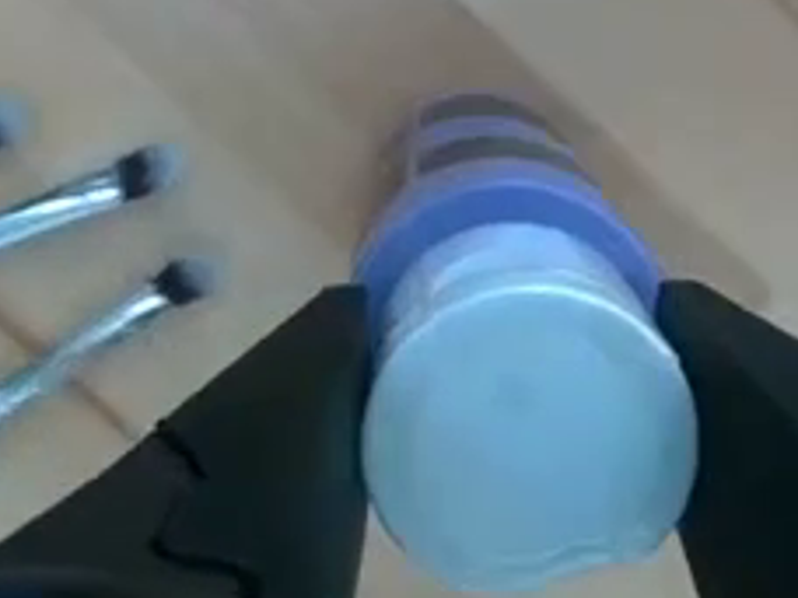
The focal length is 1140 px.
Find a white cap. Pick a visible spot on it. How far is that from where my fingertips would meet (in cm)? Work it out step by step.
Where the fingertips would meet: pixel (537, 341), depth ~ 10.9 cm
White cap: pixel (530, 421), depth ~ 8.8 cm
Ahead = object depth - fingertip depth = 8.8 - 10.9 = -2.1 cm
Right of the fingertips ~ -0.3 cm
Down from the fingertips ~ 0.3 cm
Distance = sqrt(ahead**2 + right**2 + down**2) = sqrt((-2.1)**2 + (-0.3)**2 + 0.3**2) = 2.1 cm
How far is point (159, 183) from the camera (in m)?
0.191
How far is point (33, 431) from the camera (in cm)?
20.2
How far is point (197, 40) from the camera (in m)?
0.187
